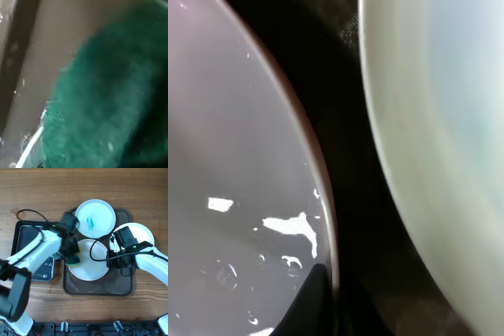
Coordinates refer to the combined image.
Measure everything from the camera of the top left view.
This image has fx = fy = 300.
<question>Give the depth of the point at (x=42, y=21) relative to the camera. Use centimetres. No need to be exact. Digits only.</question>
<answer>10</answer>
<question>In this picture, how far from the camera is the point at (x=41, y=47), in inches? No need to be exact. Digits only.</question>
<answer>4</answer>
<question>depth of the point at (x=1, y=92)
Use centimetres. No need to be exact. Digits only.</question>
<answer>11</answer>
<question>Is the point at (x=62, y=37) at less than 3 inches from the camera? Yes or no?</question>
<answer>No.</answer>
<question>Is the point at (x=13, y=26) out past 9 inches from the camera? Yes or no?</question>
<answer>No.</answer>
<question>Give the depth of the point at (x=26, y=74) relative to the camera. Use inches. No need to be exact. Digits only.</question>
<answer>4</answer>
